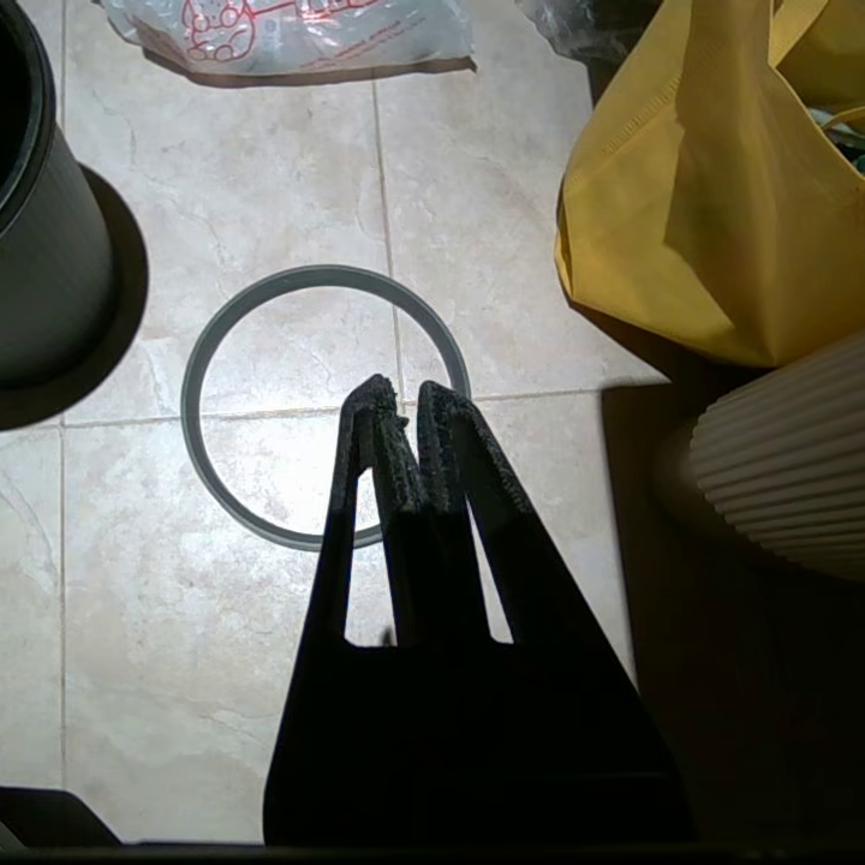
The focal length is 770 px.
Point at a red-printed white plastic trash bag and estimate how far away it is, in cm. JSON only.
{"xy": [225, 37], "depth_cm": 69.2}
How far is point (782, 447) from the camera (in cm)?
48.1
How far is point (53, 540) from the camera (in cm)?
66.5
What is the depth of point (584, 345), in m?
0.707
